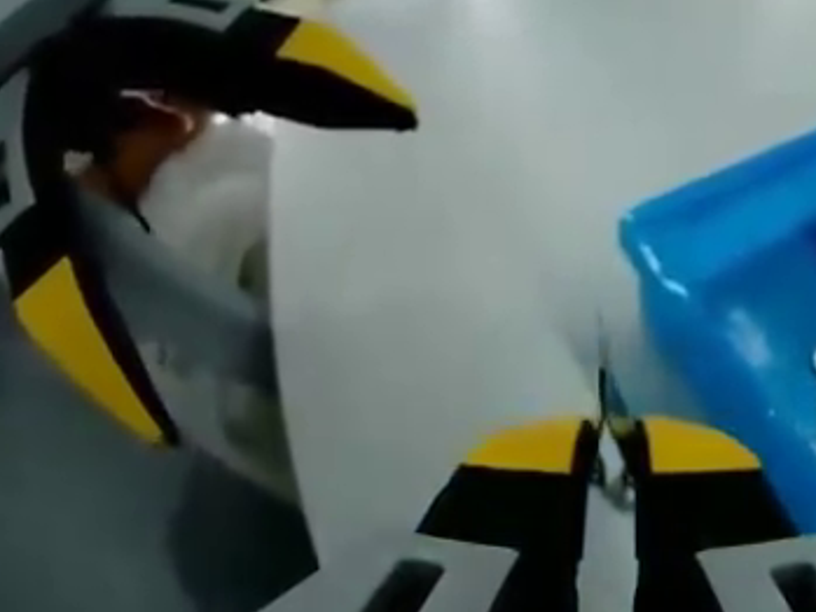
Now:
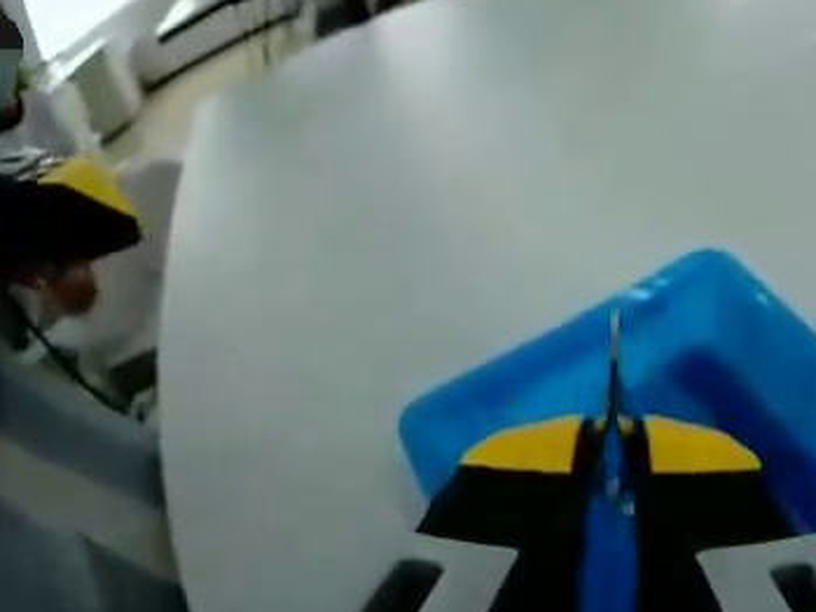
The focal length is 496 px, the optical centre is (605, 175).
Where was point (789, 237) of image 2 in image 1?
out of view
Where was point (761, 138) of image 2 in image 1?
out of view
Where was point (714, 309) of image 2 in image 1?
out of view
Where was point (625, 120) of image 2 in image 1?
[734, 49]
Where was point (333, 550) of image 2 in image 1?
[482, 396]
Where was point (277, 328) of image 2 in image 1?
[412, 198]
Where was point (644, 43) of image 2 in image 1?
out of view
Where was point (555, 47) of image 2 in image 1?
out of view
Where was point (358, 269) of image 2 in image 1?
[499, 149]
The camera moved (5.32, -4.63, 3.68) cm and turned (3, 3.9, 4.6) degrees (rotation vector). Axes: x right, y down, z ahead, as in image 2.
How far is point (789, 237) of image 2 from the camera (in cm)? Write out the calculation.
In image 1: out of view, so can't triangulate
Depth ≈ 24.3 cm
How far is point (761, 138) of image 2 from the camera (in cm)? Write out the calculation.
In image 1: out of view, so can't triangulate
Depth ≈ 30.9 cm
